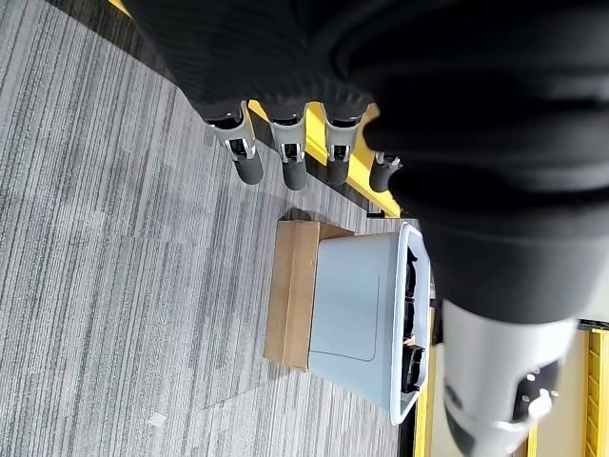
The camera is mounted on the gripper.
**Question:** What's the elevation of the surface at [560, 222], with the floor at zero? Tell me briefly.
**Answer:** Its height is 66.3cm.

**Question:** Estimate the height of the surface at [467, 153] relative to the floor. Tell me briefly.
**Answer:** It's 64.9cm up.

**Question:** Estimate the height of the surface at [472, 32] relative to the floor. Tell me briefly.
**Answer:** Its height is 65.0cm.

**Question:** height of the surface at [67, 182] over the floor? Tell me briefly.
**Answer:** It's 0.0cm up.

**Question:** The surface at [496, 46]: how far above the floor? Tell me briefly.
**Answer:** Its height is 65.3cm.

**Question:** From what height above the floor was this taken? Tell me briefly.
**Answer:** It's 65.8cm up.

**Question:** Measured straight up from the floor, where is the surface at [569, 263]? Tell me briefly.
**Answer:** It's 66.5cm up.

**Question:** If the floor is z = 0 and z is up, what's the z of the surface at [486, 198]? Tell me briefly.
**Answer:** Its height is 65.1cm.

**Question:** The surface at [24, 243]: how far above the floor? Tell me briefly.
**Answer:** It's 0.0cm up.

